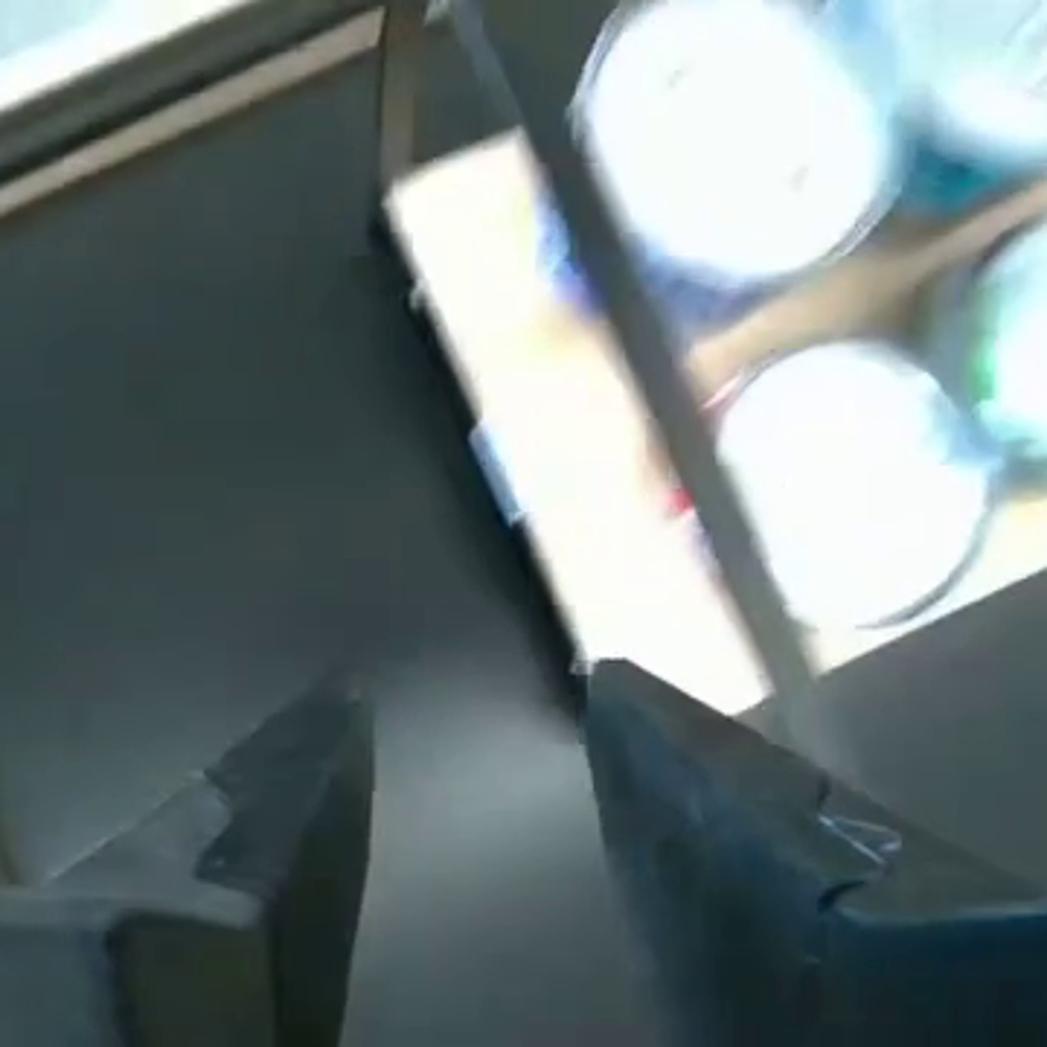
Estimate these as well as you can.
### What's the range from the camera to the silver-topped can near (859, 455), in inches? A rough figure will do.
11

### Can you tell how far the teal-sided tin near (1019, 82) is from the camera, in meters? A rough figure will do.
0.24

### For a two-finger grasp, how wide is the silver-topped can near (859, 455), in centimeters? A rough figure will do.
7

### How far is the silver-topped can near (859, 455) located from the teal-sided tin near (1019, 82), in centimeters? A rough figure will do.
10

